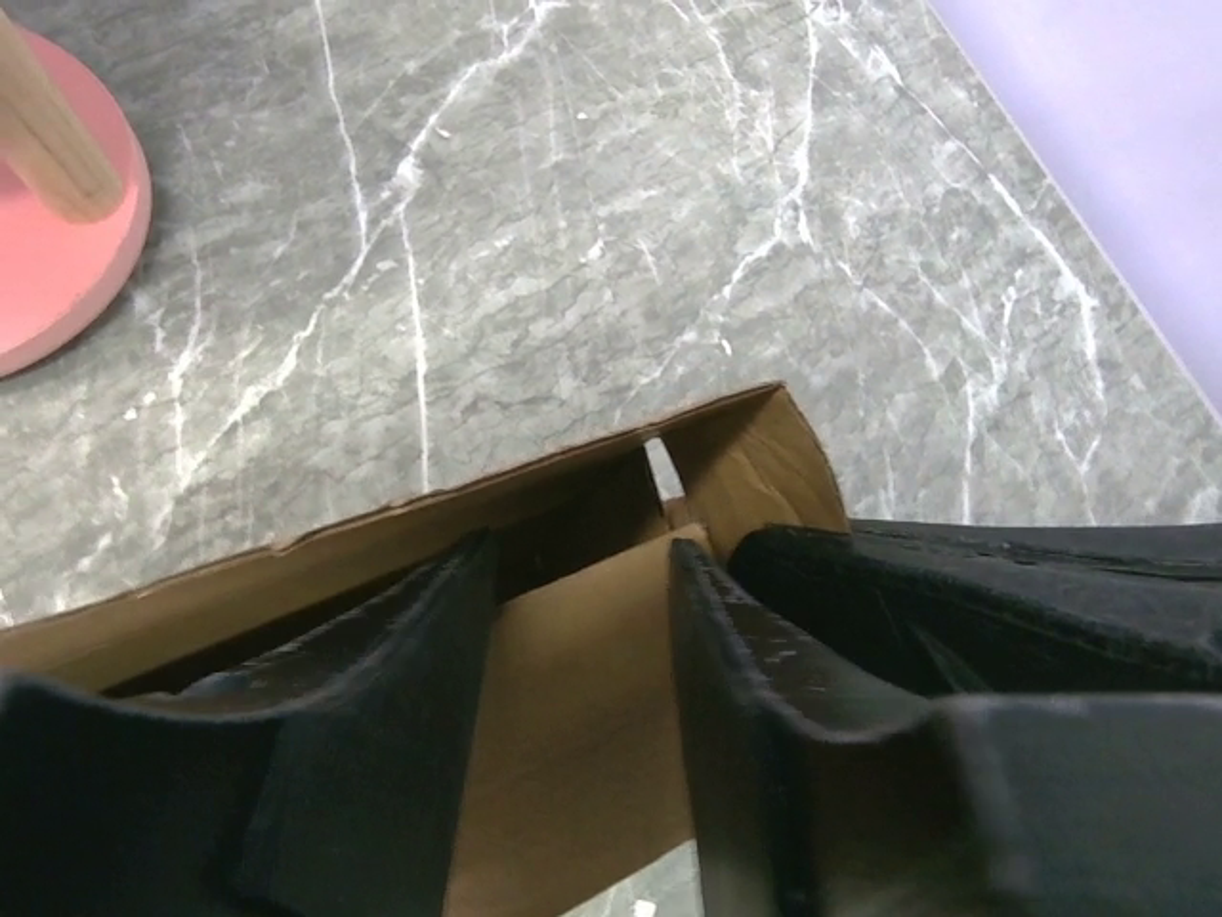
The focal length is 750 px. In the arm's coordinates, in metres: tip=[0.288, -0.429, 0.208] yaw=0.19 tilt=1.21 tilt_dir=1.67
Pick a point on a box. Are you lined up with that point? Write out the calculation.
Box: pixel (575, 801)
Spot straight below the gripper: (578, 552)
Error right in the picture ≈ 0.002 m
Error up in the picture ≈ -0.047 m
Picture right, in the arm's axes = (cos(yaw), sin(yaw)) = (cos(0.19), sin(0.19)) = (0.982, 0.189)
Picture up, in the arm's axes = (-sin(yaw), cos(yaw)) = (-0.189, 0.982)
Move = error right * picture right + error up * picture up = 0.002 * (0.982, 0.189) + (-0.047) * (-0.189, 0.982) = (0.011, -0.046) m
Goal = tip + move = (0.288, -0.429) + (0.011, -0.046) = (0.299, -0.475) m
Length of the move = sqrt(0.011^2 + (-0.046)^2) = 0.047 m
Lined up (within 0.02 m)? 0.047 >= 0.02, so no
